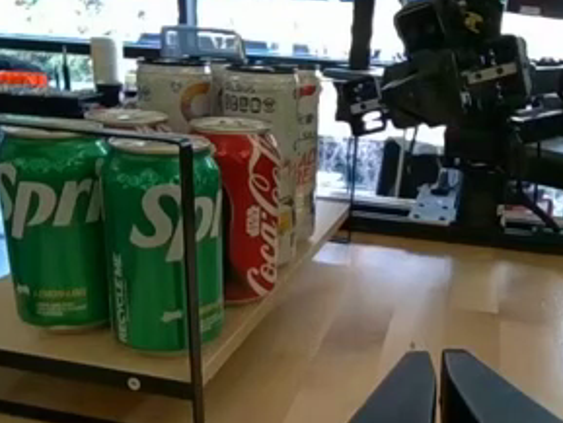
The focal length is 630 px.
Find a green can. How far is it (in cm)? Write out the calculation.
Location: (47, 162)
Edge pixels: (50, 132), (52, 328)
Span in the image = √((52 - 50)² + (328 - 132)²) = 196 px
Physical span ≈ 11.7 cm
Distance = focal length · physical span / span in the image = 630 · 11.7 / 196 = 37.6 cm
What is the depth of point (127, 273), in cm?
34.9
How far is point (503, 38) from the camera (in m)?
0.546
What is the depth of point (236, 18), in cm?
335.8
